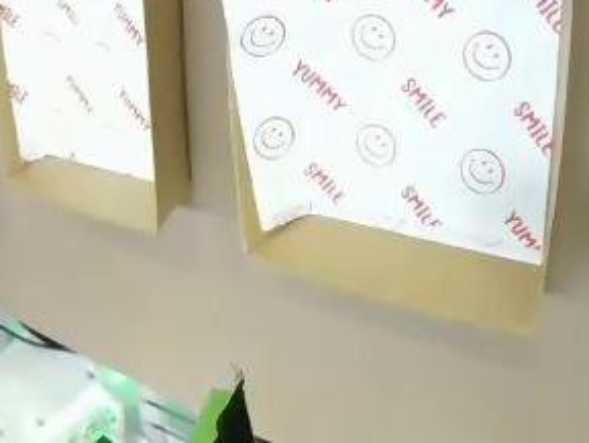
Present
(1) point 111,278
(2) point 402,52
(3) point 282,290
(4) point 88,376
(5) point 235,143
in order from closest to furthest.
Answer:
(2) point 402,52 < (5) point 235,143 < (3) point 282,290 < (1) point 111,278 < (4) point 88,376

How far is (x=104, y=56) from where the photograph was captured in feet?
1.209

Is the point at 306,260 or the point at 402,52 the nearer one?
the point at 402,52

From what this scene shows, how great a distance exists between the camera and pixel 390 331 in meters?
0.319

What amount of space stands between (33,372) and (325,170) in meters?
0.521

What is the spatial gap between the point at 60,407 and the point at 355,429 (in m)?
0.446

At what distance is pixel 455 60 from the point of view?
255 mm

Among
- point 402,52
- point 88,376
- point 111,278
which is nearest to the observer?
point 402,52

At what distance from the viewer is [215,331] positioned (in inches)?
15.38

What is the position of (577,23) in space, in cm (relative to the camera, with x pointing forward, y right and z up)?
(22.4, 9.2, 6.6)

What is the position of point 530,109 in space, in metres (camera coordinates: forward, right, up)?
(0.245, 0.081, 0.039)

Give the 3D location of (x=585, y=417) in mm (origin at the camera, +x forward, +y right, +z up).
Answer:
(276, 115, -81)

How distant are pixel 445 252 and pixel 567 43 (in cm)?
9.8

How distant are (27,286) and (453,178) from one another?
344 mm

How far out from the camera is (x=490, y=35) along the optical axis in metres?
0.244

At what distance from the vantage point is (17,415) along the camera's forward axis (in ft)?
2.221

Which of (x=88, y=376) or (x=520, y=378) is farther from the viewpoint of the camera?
(x=88, y=376)

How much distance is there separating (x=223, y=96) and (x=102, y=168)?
4.08 inches

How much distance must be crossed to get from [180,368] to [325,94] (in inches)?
8.04

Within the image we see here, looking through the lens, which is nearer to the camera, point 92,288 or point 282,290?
point 282,290

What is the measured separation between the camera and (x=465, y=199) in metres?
0.273

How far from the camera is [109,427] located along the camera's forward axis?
2.413 ft

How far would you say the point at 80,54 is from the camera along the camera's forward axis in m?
0.380
